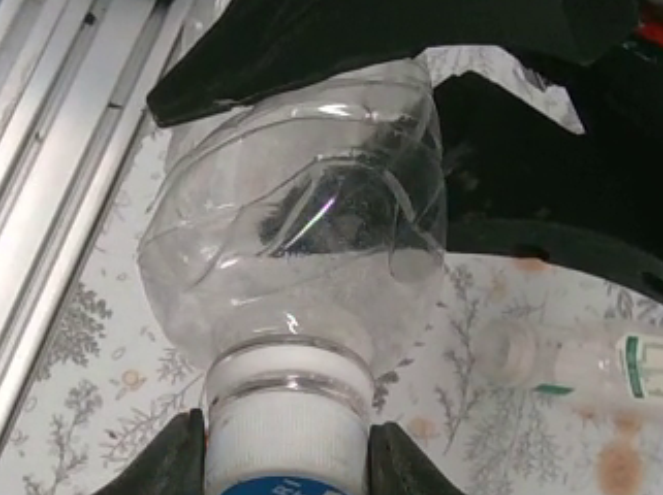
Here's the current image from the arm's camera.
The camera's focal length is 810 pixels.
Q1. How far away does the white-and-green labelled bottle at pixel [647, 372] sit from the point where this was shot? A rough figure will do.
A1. 50 centimetres

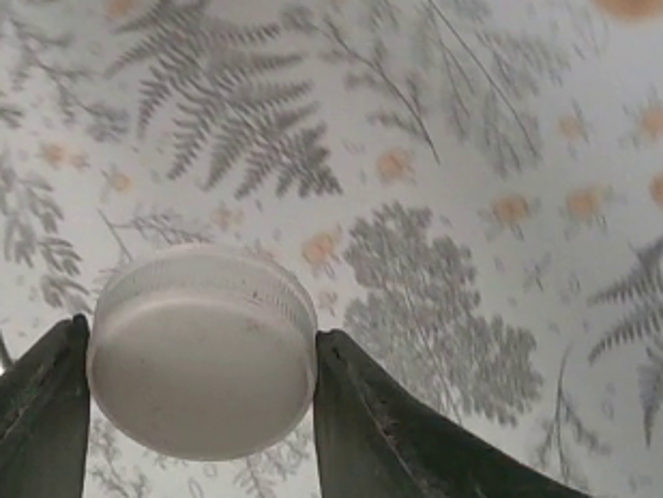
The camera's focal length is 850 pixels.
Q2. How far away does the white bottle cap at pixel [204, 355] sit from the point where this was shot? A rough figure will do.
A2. 13 centimetres

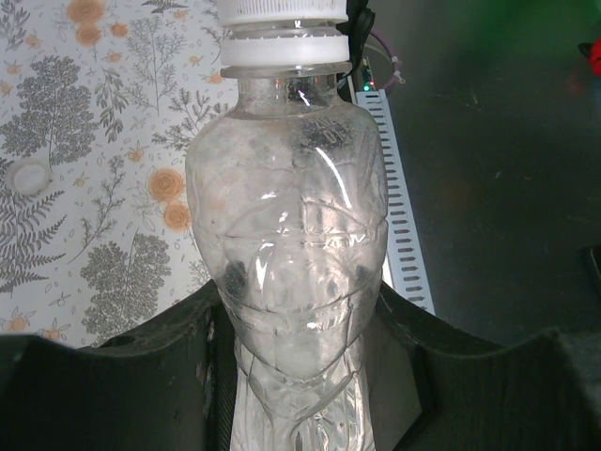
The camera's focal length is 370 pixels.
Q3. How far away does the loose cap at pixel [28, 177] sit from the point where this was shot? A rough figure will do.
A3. 40 centimetres

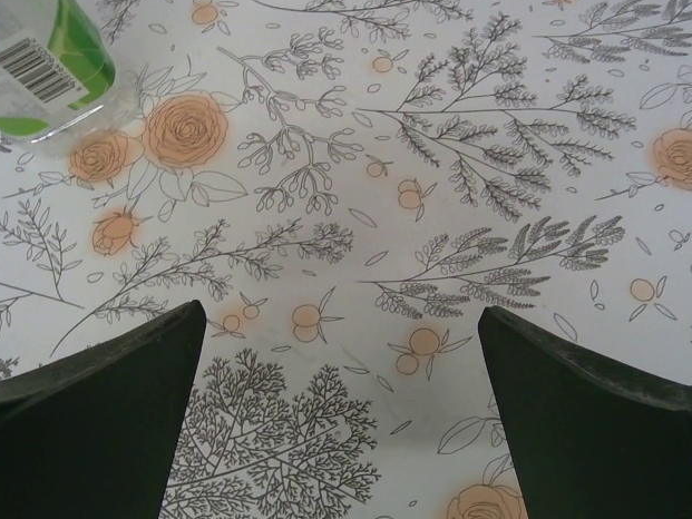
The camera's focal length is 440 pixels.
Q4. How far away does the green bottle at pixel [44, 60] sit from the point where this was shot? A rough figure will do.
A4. 15 centimetres

